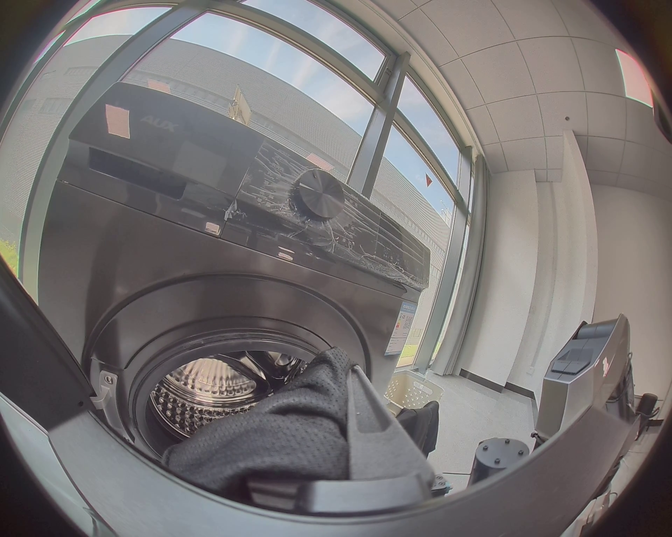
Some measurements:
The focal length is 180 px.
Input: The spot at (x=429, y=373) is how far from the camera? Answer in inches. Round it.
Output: Approximately 67 in.
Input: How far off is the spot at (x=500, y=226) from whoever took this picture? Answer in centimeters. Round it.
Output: The depth is 174 cm.
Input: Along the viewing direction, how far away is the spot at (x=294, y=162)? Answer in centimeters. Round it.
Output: I'd say 18 cm.
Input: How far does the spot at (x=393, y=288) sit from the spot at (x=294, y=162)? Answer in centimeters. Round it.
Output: Estimated: 24 cm.
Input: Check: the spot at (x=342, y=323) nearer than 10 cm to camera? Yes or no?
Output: no
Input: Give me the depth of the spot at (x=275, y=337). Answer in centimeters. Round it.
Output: Its depth is about 20 cm.
